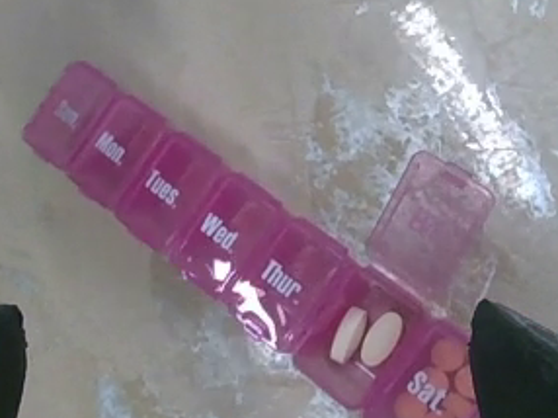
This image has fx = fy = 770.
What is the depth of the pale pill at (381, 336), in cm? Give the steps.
True span ~ 1.9 cm
Opposite edges: (366, 363), (396, 313)
Span in pixels = sqrt((396 - 366)**2 + (363 - 313)**2) = 58 px
Distance = focal length * true span / span in pixels = 770 * 1.9 / 58 = 25.2 cm
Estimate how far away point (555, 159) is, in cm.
24.4
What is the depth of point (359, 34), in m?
0.280
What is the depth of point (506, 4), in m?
0.261
